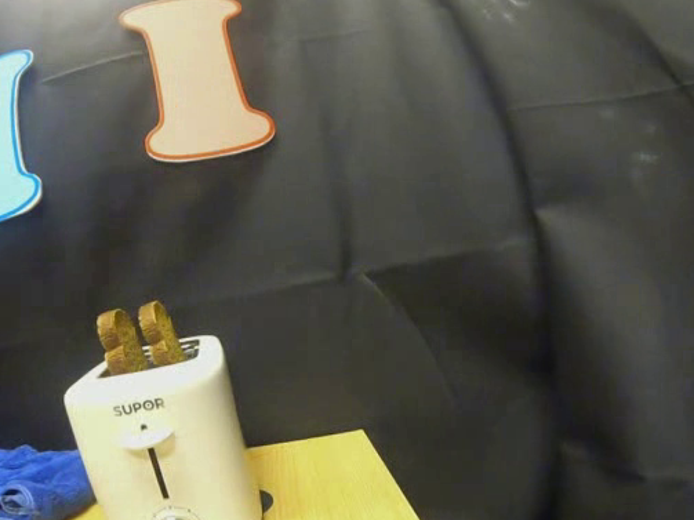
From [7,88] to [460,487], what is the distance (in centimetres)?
84.1

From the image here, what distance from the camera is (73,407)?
239mm

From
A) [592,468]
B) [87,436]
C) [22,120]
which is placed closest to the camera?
[87,436]

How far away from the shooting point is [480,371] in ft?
1.56

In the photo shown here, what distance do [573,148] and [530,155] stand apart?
0.05 meters

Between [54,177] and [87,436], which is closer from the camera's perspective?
[87,436]

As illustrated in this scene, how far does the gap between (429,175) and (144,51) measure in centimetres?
41.1

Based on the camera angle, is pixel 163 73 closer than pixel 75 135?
No

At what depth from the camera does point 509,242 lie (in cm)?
46.0

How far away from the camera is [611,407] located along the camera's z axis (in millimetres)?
337

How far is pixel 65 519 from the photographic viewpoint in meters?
0.29

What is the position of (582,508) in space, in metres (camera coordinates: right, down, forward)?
(0.266, 0.259, 0.344)

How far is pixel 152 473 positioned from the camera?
239 millimetres

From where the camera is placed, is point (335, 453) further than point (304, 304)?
No

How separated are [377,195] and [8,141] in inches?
18.50

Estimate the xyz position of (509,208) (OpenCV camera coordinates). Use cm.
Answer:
(17.9, -6.9, 46.2)

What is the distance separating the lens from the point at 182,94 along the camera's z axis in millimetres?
510

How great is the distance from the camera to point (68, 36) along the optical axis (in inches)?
18.62

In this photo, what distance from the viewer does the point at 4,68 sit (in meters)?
0.44

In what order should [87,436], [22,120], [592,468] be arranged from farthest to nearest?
[22,120] → [592,468] → [87,436]

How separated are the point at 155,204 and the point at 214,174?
0.270 ft

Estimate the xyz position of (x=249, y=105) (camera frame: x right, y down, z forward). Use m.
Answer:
(-0.112, -0.231, 0.535)

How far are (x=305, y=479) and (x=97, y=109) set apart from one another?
0.55 metres
